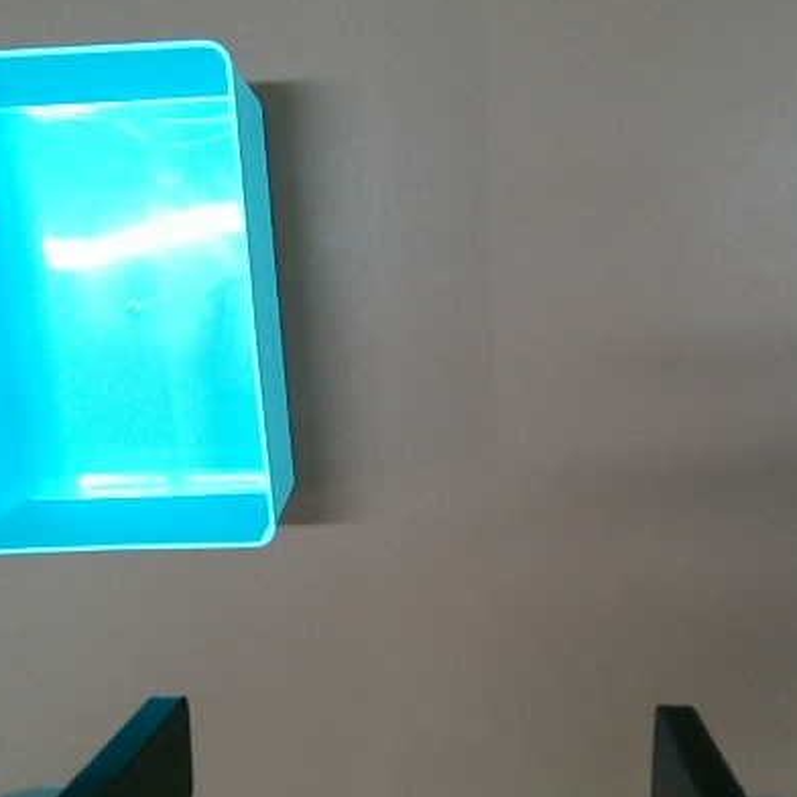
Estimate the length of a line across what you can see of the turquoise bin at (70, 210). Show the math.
Physical span: about 32.4 cm
Edge pixels: (47, 50), (91, 550)
Apparent span = sqrt((91 - 47)^2 + (550 - 50)^2) = 502 px
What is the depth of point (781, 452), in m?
0.624
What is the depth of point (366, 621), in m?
0.659
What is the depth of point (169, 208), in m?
0.586
